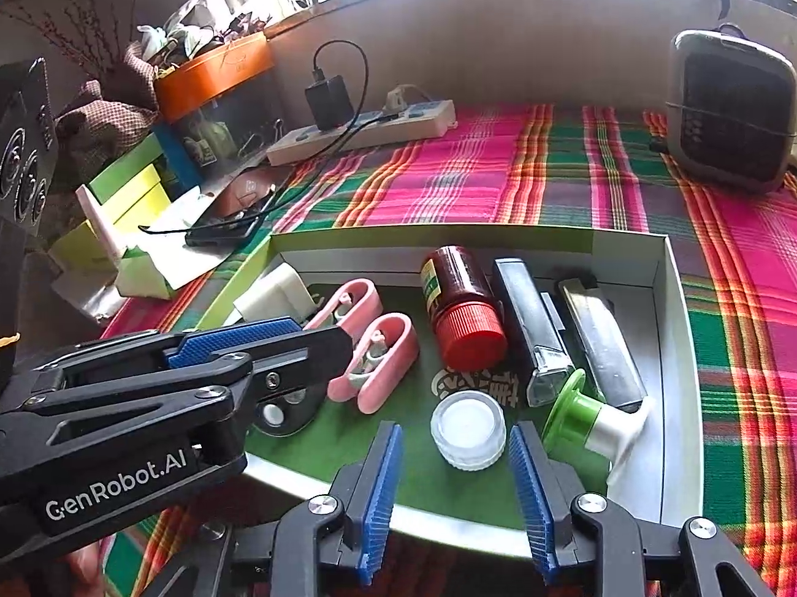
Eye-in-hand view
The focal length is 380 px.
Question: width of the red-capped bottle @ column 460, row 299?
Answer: 1 inch

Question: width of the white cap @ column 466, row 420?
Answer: 1 inch

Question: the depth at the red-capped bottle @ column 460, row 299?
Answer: 6 inches

